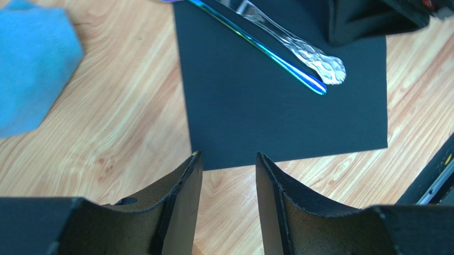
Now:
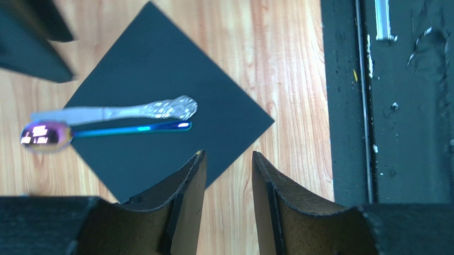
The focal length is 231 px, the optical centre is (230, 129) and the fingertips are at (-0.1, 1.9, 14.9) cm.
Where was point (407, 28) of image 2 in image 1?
out of view
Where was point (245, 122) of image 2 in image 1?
[367, 127]
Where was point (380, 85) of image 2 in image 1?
out of view
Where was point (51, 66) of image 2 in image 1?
out of view
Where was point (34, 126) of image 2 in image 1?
out of view
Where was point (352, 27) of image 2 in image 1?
out of view
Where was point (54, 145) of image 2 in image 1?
out of view
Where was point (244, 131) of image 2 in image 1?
[359, 136]
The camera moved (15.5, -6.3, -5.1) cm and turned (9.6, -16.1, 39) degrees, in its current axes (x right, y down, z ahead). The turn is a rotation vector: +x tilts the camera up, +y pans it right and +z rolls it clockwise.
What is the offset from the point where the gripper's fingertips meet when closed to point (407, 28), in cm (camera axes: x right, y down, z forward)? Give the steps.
Same point in image 1: out of view, so can't triangulate
Depth ≈ 21.1 cm
Right of the camera ≈ 16.4 cm
Down from the camera ≈ -9.4 cm
From the fingertips = (right, down, depth) − fingertips = (16.4, -9.4, 21.1) − (-0.1, 1.9, 14.9) = (16.5, -11.3, 6.2) cm
Between the fingers? no
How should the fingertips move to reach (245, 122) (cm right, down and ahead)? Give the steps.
Same point in image 1: (367, 127)
Lens distortion: small
With the camera's turn undone = (367, 127) rotated by (-9.6, 16.1, -39) degrees = (437, 39)
Disparity in x = 437 − 245 = 192 px
Pixels from centre = 437 − 230 = 207 px
Depth = (focal length × move right − pixels from centre × move ahead) / disparity = (231 × 15.5 − 207 × (-5.1)) / 192 = (3580.5 − (-1055.7)) / 192 = 4636.2 / 192 = 24.1 cm
Right of the camera = (x − centre x) × depth / focal length = (245 − 230) × 24.1 / 231 = 1.6 cm
Down from the camera = (y − centre y) × depth / focal length = (122 − 129) × 24.1 / 231 = -0.7 cm
From the fingertips = (right, down, depth) − fingertips = (1.6, -0.7, 24.1) − (-0.1, 1.9, 14.9) = (1.7, -2.6, 9.2) cm
Between the fingers? no
